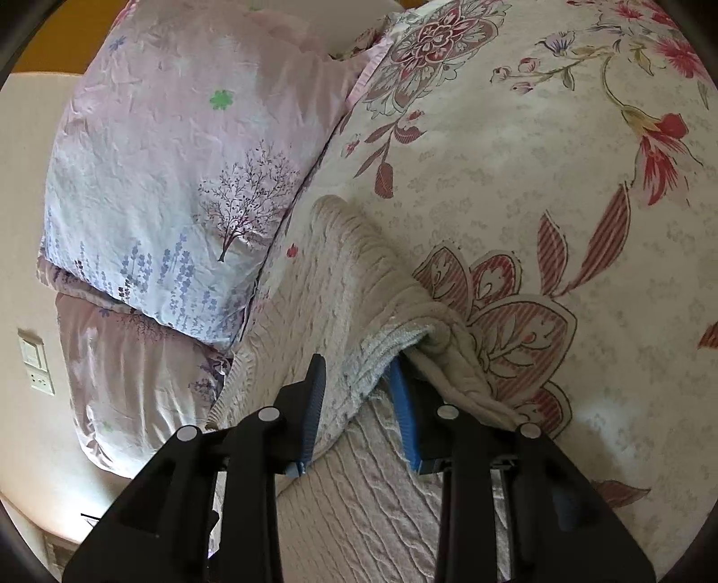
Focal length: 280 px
farther one between pixel (413,234) and pixel (183,180): pixel (183,180)
front-most of pixel (341,432), pixel (580,247): pixel (580,247)
pixel (331,416) depth estimate (cm): 14.6
far object pixel (410,227) vs pixel (505,141): pixel (410,227)
